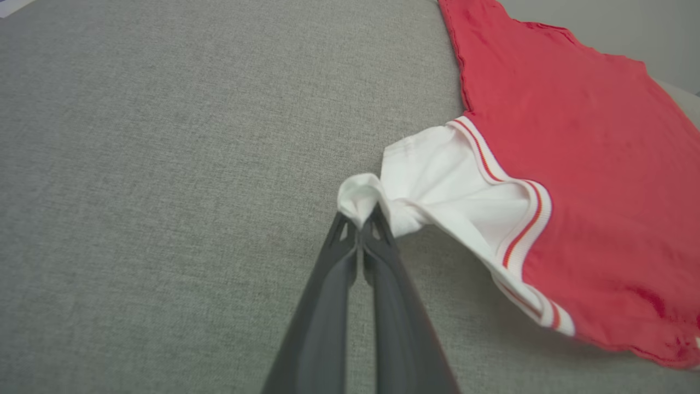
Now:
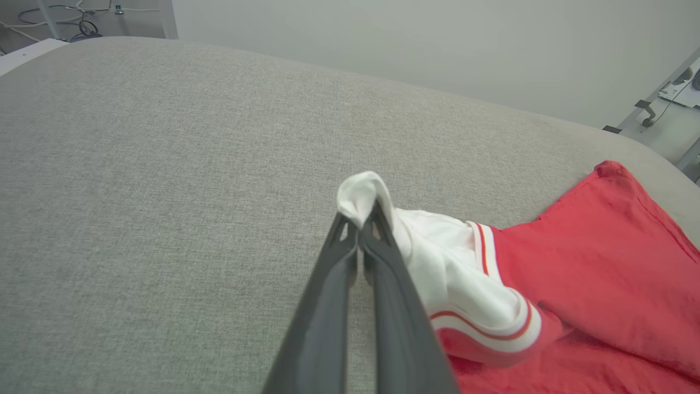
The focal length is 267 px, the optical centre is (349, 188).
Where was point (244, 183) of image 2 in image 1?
[334, 68]
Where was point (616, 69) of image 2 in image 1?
out of view
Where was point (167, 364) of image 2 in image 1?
[278, 199]
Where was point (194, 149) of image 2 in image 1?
[285, 36]
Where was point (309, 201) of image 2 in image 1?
[396, 91]
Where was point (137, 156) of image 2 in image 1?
[234, 36]
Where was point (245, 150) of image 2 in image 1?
[332, 41]
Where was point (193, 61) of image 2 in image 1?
out of view
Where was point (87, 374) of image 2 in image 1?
[209, 197]
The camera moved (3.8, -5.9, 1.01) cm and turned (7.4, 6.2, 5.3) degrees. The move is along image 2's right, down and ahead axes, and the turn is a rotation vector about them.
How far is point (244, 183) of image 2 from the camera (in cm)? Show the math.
In image 1: (334, 68)
Lens distortion: small
Corrected for the turn = (334, 68) rotated by (-7.4, -6.2, -5.3) degrees = (297, 109)
Disparity in y = 109 - 183 = -74 px
Pixels from centre = 109 - 188 = -79 px
Depth = (focal length * move down - pixels from centre * move ahead) / disparity = (267 * (-5.9) - (-79) * 1.01) / (-74) = (-1575.3 - (-79.79)) / (-74) = -1495.51 / (-74) = 20.2 cm
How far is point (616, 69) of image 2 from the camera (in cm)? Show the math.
In image 1: out of view, so can't triangulate
Depth ~ 61.1 cm
